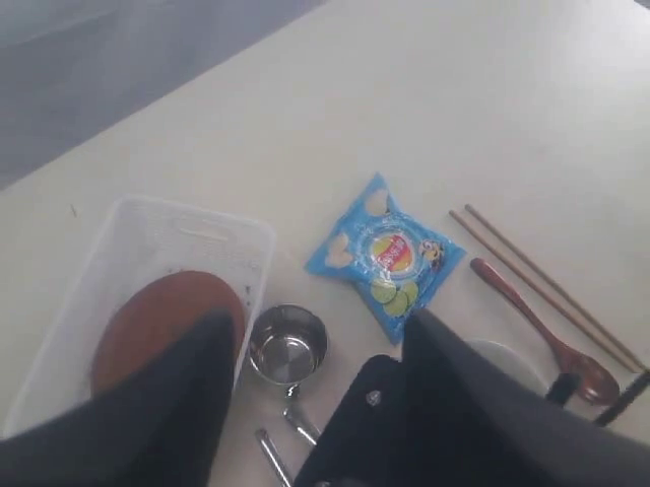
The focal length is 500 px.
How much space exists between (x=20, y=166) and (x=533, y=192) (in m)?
0.593

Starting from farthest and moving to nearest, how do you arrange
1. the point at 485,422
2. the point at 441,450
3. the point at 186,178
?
the point at 186,178
the point at 441,450
the point at 485,422

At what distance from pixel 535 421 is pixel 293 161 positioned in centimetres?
53.5

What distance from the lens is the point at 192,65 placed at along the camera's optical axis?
70.3 cm

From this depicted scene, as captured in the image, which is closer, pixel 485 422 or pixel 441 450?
pixel 485 422

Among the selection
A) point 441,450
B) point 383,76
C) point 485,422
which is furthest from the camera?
point 383,76

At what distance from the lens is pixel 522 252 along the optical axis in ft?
1.785

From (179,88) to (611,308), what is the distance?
55.7 centimetres

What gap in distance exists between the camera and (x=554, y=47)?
71.2cm

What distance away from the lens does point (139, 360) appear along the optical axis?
0.441m

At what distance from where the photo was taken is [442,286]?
0.523 m

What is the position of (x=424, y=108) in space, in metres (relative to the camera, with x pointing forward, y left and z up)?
(0.643, -0.129, 0.145)

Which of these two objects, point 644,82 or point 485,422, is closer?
point 485,422

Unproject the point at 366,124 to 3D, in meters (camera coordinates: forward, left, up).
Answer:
(0.626, -0.054, 0.121)

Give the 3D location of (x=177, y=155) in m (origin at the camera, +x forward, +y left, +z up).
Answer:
(0.586, 0.170, 0.076)

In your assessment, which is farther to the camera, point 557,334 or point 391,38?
point 391,38

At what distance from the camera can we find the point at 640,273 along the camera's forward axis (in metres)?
0.539

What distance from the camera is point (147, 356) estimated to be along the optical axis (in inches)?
17.42

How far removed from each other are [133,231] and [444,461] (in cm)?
44.7

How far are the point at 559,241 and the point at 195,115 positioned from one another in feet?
1.469

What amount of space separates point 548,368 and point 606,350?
0.207ft

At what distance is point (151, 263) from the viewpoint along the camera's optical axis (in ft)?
1.668

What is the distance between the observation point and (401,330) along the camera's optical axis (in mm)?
479
